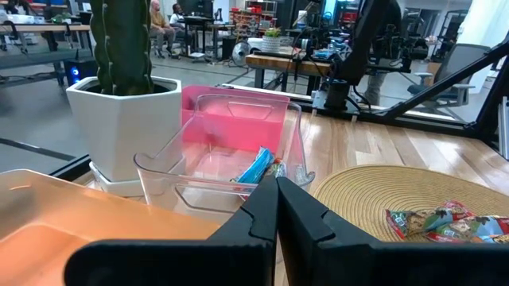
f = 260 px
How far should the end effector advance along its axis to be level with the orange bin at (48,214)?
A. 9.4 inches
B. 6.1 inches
B

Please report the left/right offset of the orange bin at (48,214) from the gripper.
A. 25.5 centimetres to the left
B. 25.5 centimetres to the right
A

